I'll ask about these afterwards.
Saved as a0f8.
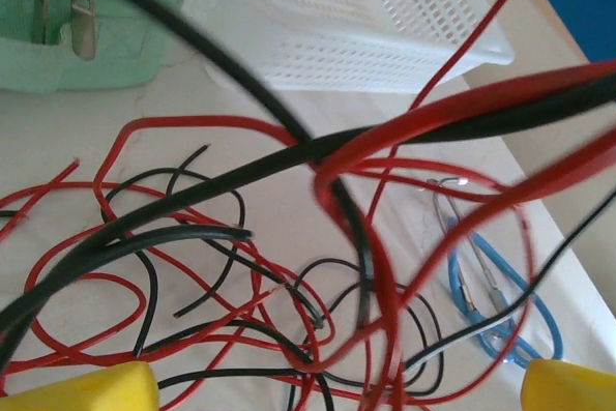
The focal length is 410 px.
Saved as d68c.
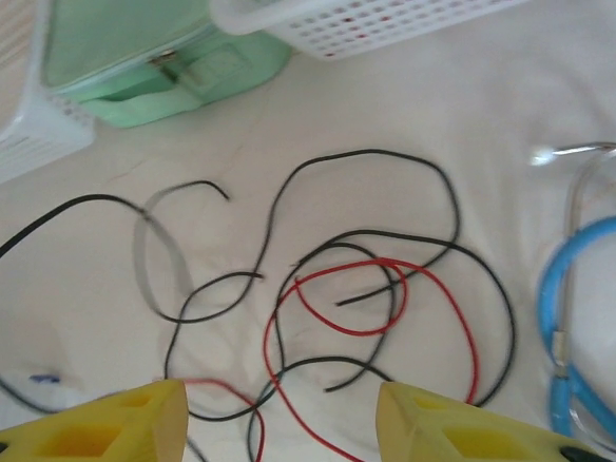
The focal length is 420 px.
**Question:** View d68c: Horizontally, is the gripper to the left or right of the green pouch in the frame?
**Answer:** right

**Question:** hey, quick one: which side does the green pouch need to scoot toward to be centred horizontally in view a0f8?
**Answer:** right

